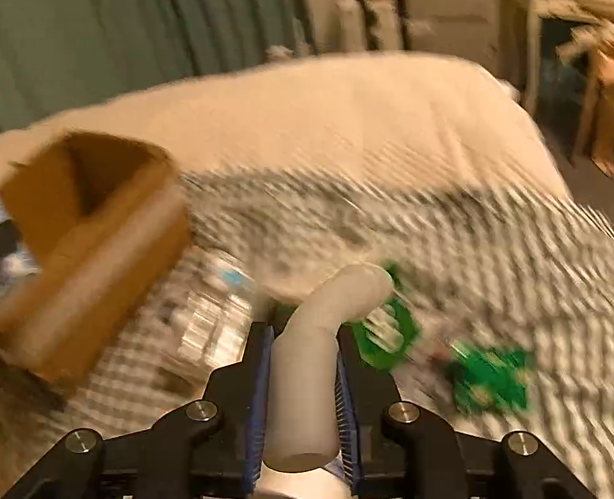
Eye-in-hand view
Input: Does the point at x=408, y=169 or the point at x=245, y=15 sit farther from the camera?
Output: point at x=245, y=15
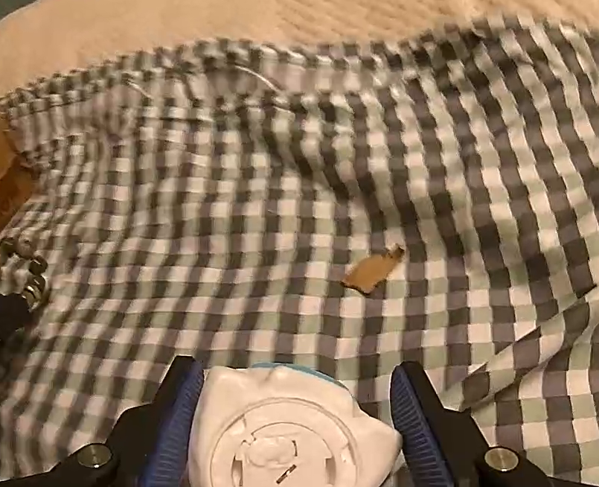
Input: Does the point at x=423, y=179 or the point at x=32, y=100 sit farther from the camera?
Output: point at x=32, y=100
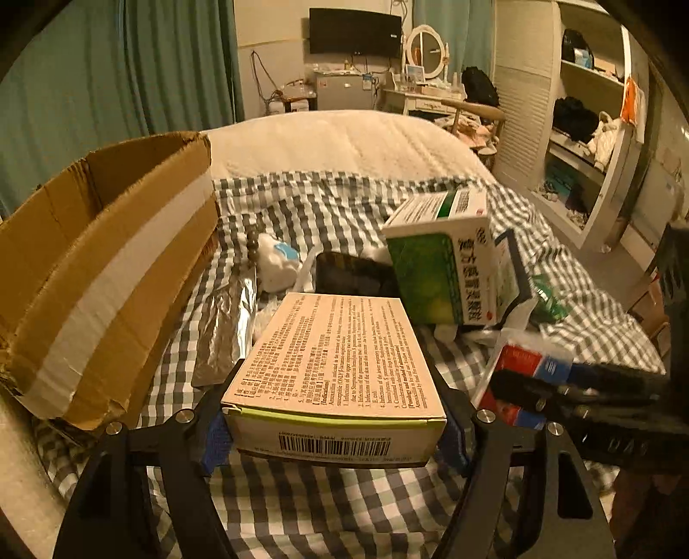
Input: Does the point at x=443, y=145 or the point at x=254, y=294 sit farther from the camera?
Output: point at x=443, y=145
